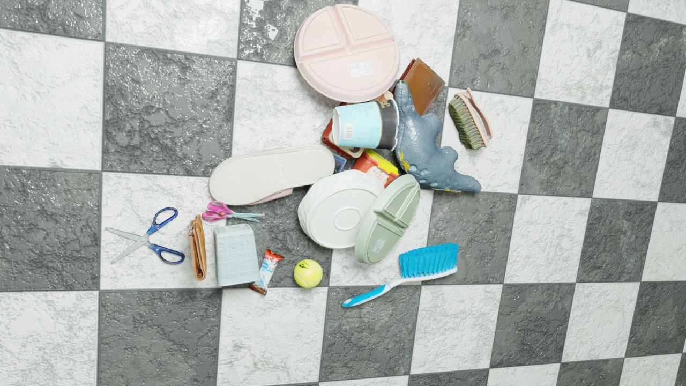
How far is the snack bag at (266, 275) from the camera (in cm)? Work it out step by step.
Edges: (275, 253), (256, 292)
Physical size ≈ 9.8 cm
Size in the image = √((275 − 256)² + (292 − 253)²) = 43 px
Focal length ≈ 490 px
Depth = focal length × physical size / size in the image = 490 × 9.8 / 43 = 111.7 cm
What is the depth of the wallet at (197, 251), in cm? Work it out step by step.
Edges: (195, 216), (203, 280)
Physical size ≈ 13.1 cm
Size in the image = √((203 − 195)² + (280 − 216)²) = 64 px
Depth = focal length × physical size / size in the image = 490 × 13.1 / 64 = 100.3 cm
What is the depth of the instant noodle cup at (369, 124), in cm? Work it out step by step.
Edges: (332, 124), (398, 124)
Physical size ≈ 13.7 cm
Size in the image = 398 − 332 = 66 px
Depth = focal length × physical size / size in the image = 490 × 13.7 / 66 = 101.7 cm
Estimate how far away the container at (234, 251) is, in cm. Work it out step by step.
Edges: (235, 224), (235, 284)
Physical size ≈ 12.9 cm
Size in the image = 284 − 224 = 60 px
Depth = focal length × physical size / size in the image = 490 × 12.9 / 60 = 105.3 cm
